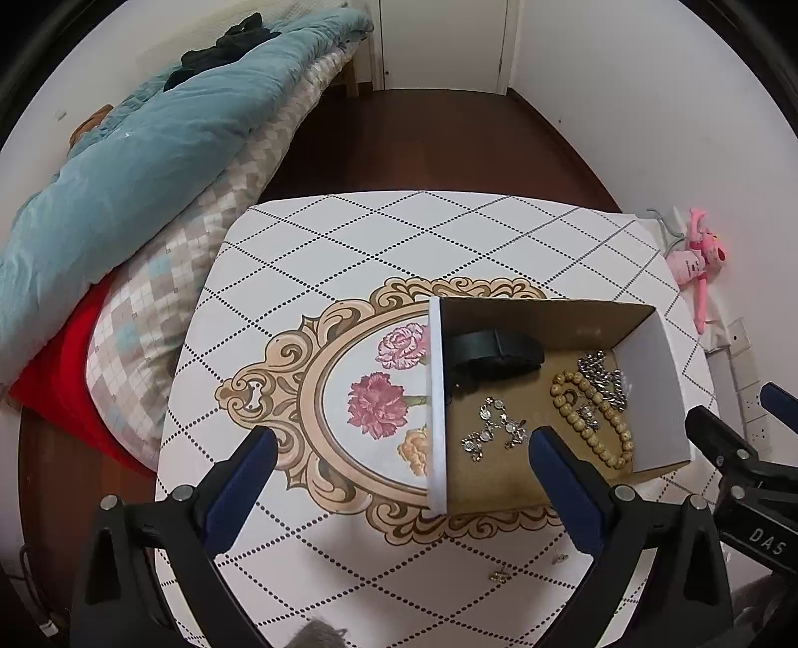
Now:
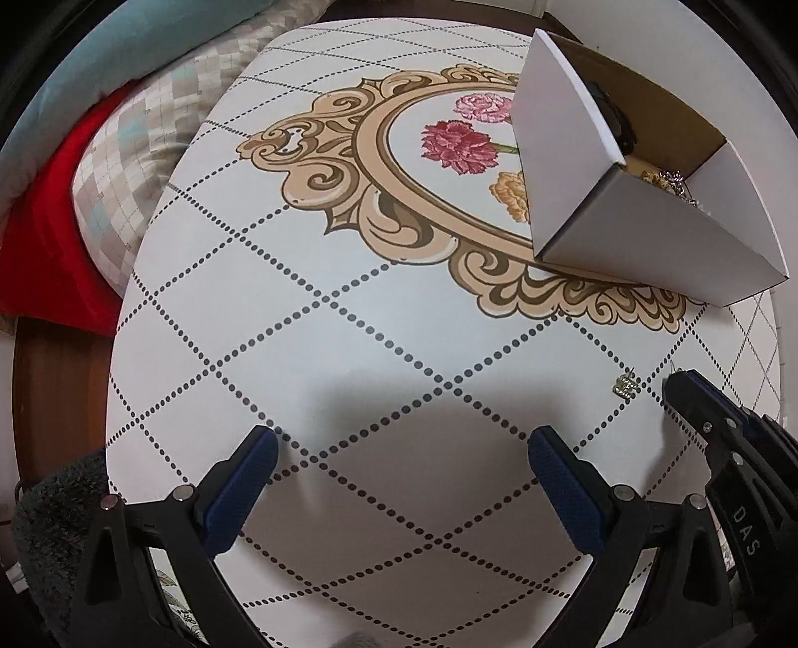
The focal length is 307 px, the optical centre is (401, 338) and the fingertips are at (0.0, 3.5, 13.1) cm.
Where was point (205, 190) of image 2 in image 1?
[200, 431]
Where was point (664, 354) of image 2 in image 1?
[545, 544]
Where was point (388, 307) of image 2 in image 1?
[330, 541]
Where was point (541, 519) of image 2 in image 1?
out of view
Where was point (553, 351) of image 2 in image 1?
[438, 562]
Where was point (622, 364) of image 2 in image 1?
[498, 561]
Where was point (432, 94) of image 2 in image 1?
[359, 337]
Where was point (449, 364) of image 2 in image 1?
[367, 572]
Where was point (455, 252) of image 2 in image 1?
[370, 505]
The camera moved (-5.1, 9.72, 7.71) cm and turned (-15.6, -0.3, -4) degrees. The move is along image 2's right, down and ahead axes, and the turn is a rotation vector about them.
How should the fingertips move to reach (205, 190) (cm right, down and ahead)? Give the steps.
Match in image 1: (200, 431)
Lens distortion: too large to triangulate
Depth by eye ~ 14.2 cm
Right of the camera ~ -11.9 cm
Down from the camera ~ -9.0 cm
From the fingertips = (right, down, depth) - fingertips = (-11.9, -9.0, 14.2) - (0.0, 3.5, 13.1) = (-11.9, -12.5, 1.1) cm
If I closed now, would that point be between the fingertips? no
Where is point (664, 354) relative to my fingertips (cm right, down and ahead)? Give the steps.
Match in image 1: (545, 544)
Lens distortion: too large to triangulate
Depth by eye ~ 12.5 cm
Right of the camera ~ 14.8 cm
Down from the camera ~ 0.9 cm
From the fingertips = (right, down, depth) - fingertips = (14.8, 0.9, 12.5) - (0.0, 3.5, 13.1) = (14.8, -2.6, -0.6) cm
If I closed now, would that point be between the fingertips? no
